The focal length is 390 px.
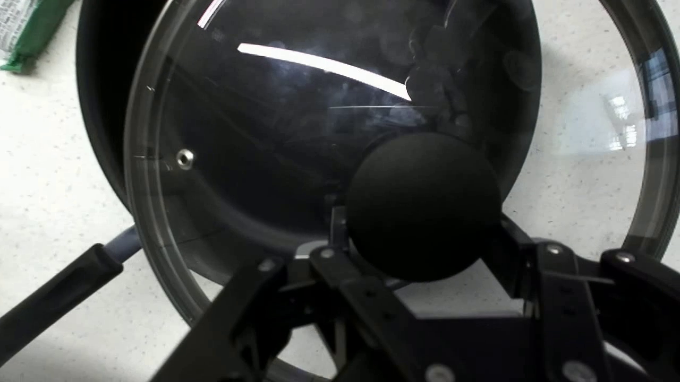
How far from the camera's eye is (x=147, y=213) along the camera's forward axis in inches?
8.01

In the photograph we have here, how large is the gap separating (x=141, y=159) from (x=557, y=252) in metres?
0.19

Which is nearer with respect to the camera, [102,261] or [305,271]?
[305,271]

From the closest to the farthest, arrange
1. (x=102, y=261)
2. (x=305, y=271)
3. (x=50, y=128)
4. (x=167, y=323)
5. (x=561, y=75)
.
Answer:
(x=305, y=271) → (x=102, y=261) → (x=561, y=75) → (x=50, y=128) → (x=167, y=323)

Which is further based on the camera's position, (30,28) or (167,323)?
(167,323)

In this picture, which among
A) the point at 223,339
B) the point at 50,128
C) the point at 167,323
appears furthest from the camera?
the point at 167,323

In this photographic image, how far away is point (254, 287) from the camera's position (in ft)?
0.34

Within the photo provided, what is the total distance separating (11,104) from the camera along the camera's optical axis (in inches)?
11.92

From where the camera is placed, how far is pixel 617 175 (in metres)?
0.30

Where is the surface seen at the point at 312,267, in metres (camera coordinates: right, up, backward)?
(-0.010, -0.025, -0.121)

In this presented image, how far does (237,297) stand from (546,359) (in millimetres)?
71

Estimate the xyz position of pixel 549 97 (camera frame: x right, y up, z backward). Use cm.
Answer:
(15.3, 6.6, -28.8)

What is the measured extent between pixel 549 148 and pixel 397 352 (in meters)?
0.28

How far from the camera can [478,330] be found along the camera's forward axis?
0.09 meters

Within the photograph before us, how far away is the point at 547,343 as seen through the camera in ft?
0.25

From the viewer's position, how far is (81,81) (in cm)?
23.6

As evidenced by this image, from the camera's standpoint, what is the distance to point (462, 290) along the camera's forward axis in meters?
0.34

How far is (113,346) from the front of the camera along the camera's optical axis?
0.37 m

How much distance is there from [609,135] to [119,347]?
46.4cm

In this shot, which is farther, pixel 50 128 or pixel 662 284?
pixel 50 128

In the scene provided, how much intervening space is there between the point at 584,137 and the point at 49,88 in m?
0.41

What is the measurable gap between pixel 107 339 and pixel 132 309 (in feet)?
0.15

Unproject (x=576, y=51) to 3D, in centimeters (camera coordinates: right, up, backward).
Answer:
(16.6, 9.7, -27.7)
